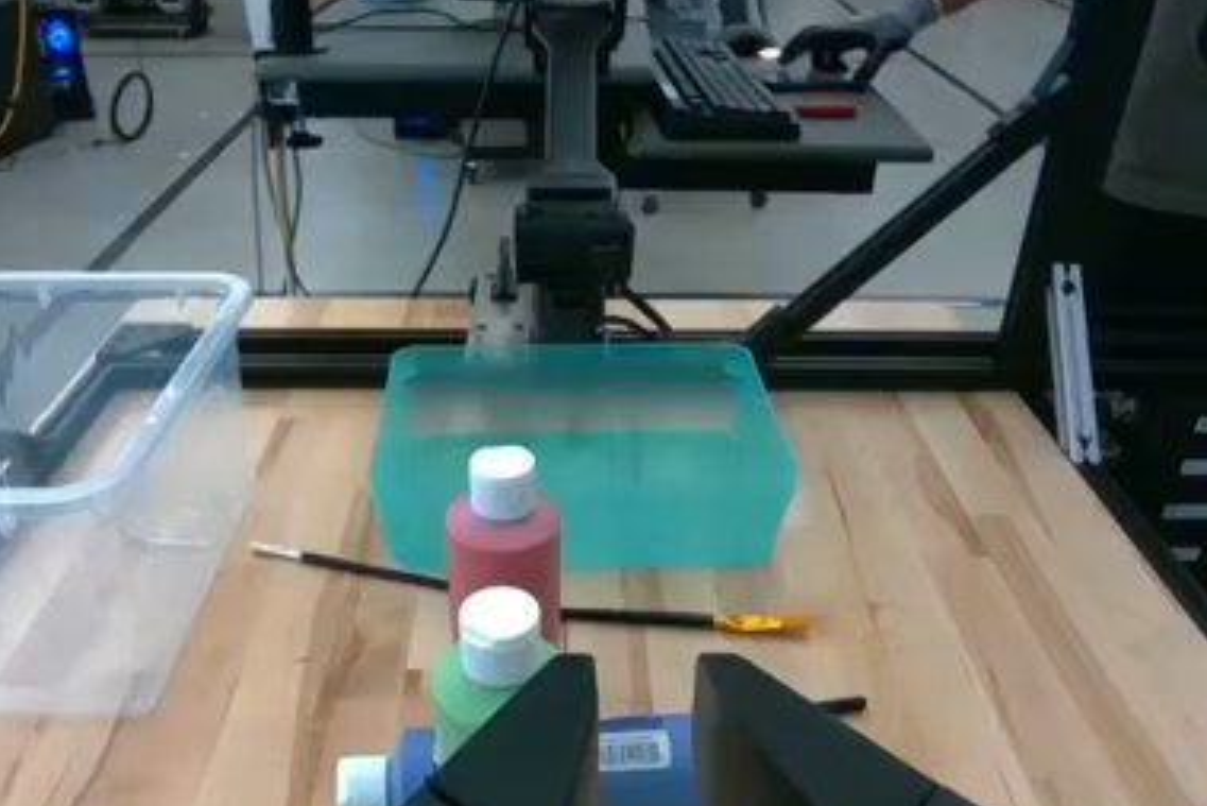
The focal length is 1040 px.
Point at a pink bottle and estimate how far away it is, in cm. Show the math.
Location: (501, 514)
Edges: (450, 548), (558, 545)
Apparent size = sqrt((558 - 450)**2 + (548 - 545)**2) = 108 px
Physical size ~ 4.5 cm
Distance = focal length * physical size / apparent size = 1040 * 4.5 / 108 = 43.3 cm
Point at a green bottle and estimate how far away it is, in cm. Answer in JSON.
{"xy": [501, 648], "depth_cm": 33.4}
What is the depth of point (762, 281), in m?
3.12
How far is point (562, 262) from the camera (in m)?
0.76
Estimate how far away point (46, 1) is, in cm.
464.9
